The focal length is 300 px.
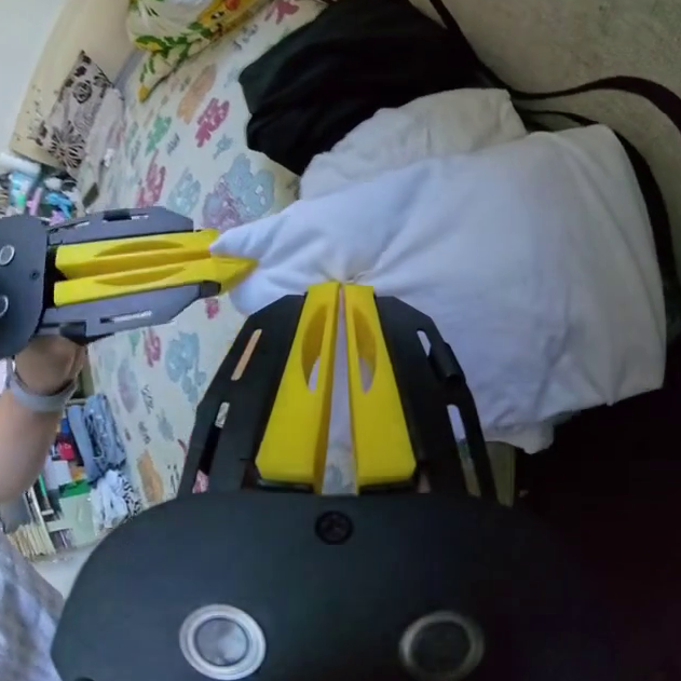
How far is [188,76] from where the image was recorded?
576mm

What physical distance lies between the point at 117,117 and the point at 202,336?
1.288 m

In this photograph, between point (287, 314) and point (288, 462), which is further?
point (287, 314)

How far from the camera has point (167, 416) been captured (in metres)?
0.587

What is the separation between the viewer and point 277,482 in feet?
0.208

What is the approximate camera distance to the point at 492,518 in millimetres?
49

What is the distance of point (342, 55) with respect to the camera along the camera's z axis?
0.177m

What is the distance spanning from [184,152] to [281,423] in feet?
2.386

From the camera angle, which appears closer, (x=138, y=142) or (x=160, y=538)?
(x=160, y=538)

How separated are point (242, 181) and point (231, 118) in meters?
0.172

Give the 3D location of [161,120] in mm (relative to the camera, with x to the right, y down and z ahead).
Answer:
(-531, -620, 638)

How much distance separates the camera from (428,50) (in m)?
0.176

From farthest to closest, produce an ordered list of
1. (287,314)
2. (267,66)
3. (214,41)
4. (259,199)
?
(214,41), (259,199), (267,66), (287,314)

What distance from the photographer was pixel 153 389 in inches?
24.39

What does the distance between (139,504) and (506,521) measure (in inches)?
43.38

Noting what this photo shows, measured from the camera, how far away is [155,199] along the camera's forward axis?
60.7 centimetres

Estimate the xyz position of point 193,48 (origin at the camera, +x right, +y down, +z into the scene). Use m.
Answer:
(-0.435, -0.826, 0.548)

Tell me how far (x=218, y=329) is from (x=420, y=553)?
477 millimetres

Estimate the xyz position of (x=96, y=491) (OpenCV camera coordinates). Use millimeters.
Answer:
(-768, 519, 732)

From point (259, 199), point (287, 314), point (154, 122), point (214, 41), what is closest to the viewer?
point (287, 314)

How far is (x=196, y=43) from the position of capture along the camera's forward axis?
21.04 inches

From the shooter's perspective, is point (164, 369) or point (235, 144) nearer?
point (235, 144)

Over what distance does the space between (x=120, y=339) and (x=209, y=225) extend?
536 mm
